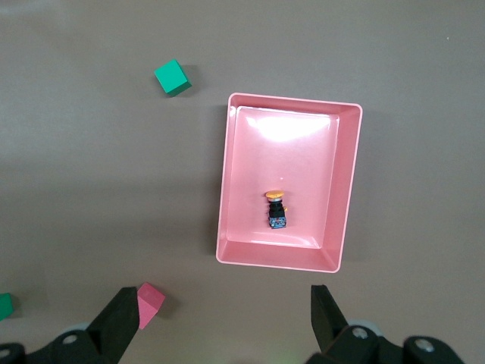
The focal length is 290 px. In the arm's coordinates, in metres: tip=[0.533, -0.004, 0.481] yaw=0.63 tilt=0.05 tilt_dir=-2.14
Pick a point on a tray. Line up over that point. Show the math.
Tray: at (226, 189)
Spot straight below the gripper: (247, 180)
Error right in the picture ≈ -0.040 m
Error up in the picture ≈ -0.009 m
Picture right, in the arm's axes = (cos(yaw), sin(yaw)) = (cos(0.63), sin(0.63)) = (0.808, 0.589)
Picture up, in the arm's axes = (-sin(yaw), cos(yaw)) = (-0.589, 0.808)
Move = error right · picture right + error up · picture up = -0.040 · (0.808, 0.589) + (-0.009) · (-0.589, 0.808) = (-0.027, -0.031) m
Target = tip + move = (0.533, -0.004) + (-0.027, -0.031) = (0.506, -0.035) m
Distance to move = √((-0.027)² + (-0.031)²) = 0.041 m
Lined up before the move (within 0.02 m)? 0.041 ≥ 0.02, so no
